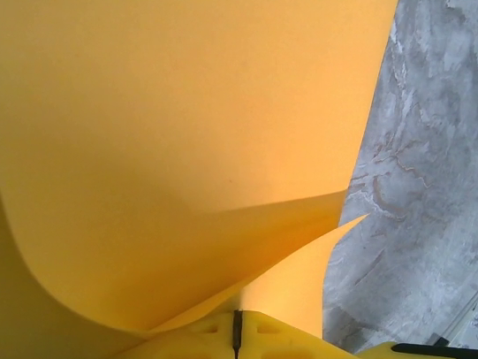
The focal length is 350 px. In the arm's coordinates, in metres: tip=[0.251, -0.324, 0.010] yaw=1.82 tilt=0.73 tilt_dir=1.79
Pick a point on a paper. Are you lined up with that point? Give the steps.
Paper: pixel (161, 139)
Spot straight below the gripper: (230, 327)
Error right in the image ≈ -0.016 m
Error up in the image ≈ 0.056 m
Image right, in the arm's axes = (cos(yaw), sin(yaw)) = (cos(1.82), sin(1.82)) = (-0.247, 0.969)
Image up, in the arm's axes = (-sin(yaw), cos(yaw)) = (-0.969, -0.247)
Move = error right × image right + error up × image up = -0.016 × (-0.247, 0.969) + 0.056 × (-0.969, -0.247) = (-0.050, -0.029) m
New position = tip + move = (0.251, -0.324) + (-0.050, -0.029) = (0.201, -0.353) m
Length of the move = √((-0.050)² + (-0.029)²) = 0.058 m
Lined up (within 0.02 m)? 0.058 ≥ 0.02, so no
